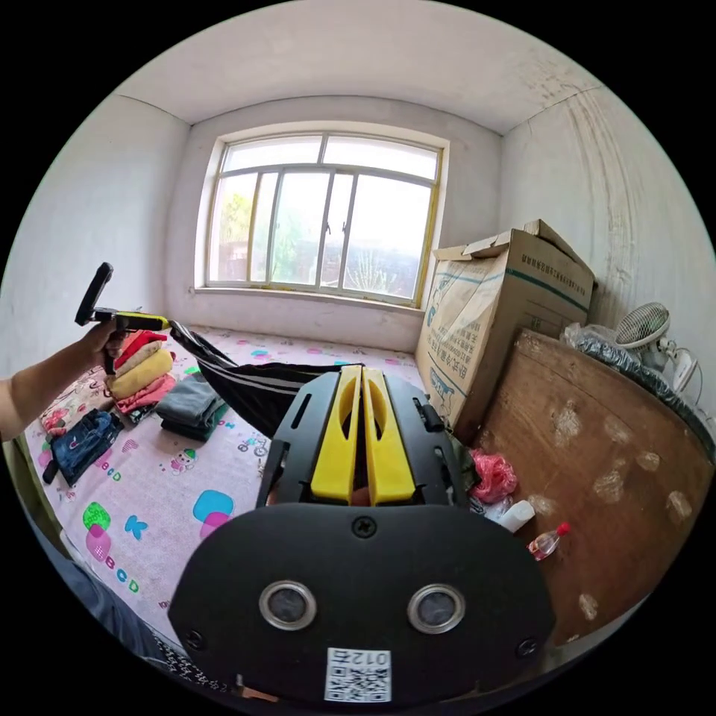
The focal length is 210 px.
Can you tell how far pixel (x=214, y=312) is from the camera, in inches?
93.4 inches
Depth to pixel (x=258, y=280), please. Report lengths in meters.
2.456 meters
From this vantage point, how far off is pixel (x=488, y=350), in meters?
0.941 meters
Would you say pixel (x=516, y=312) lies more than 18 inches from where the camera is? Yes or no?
yes
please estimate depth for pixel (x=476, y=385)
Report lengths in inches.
40.3 inches
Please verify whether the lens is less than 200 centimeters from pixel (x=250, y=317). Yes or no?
no
